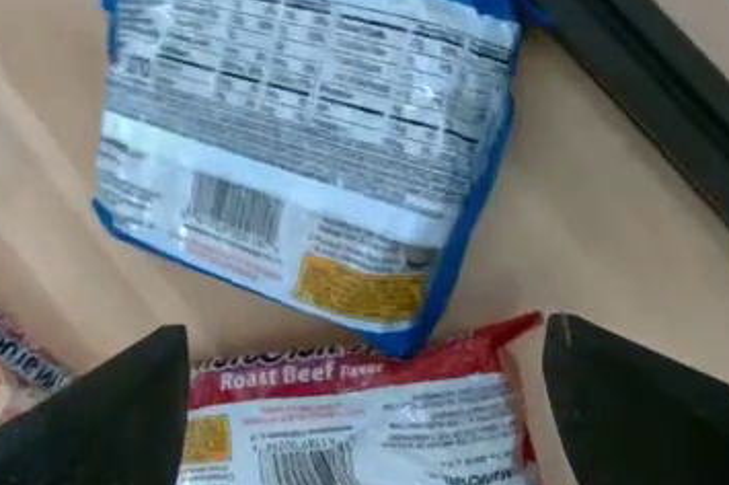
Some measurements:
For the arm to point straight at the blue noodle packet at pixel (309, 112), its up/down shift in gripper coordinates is 1.0 inches up.
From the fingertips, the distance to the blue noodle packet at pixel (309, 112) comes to 3.7 inches.
